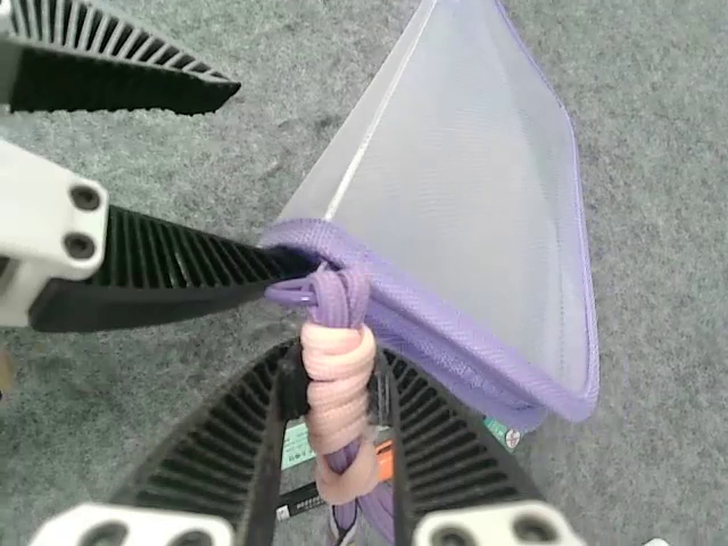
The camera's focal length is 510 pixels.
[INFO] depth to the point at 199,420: 10 cm
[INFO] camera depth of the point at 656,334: 30 cm
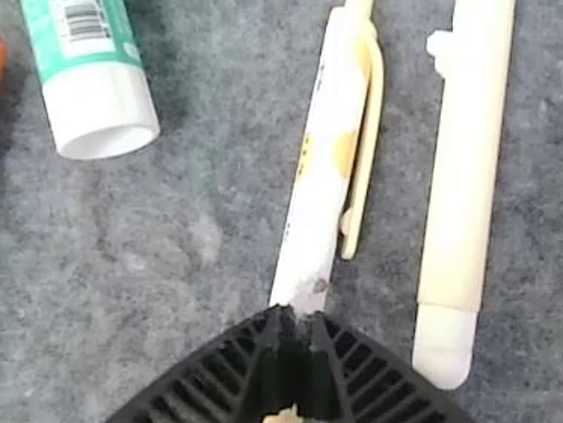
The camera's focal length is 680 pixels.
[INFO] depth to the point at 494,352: 13 cm
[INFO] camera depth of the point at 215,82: 15 cm
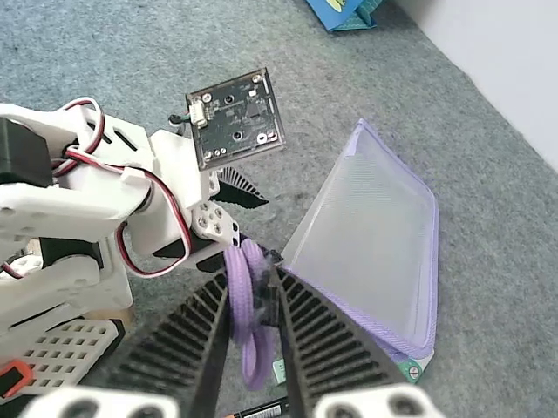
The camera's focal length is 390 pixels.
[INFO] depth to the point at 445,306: 37 cm
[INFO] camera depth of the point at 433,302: 37 cm
